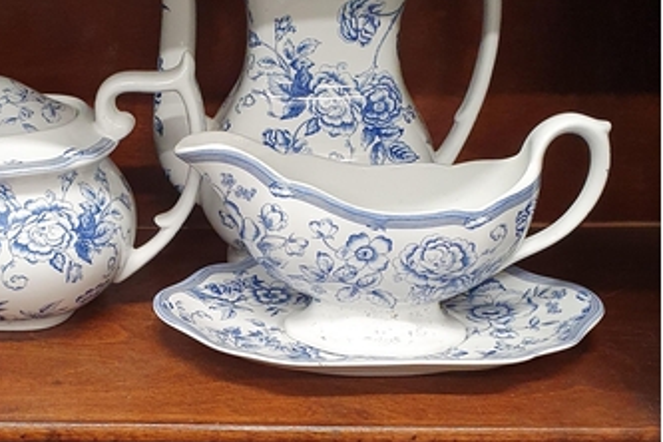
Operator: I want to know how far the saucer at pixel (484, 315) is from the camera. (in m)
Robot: Around 0.930 m
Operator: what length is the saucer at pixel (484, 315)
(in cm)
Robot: Around 23.2 cm
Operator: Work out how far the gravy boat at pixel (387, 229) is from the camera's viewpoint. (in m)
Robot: Around 0.852 m
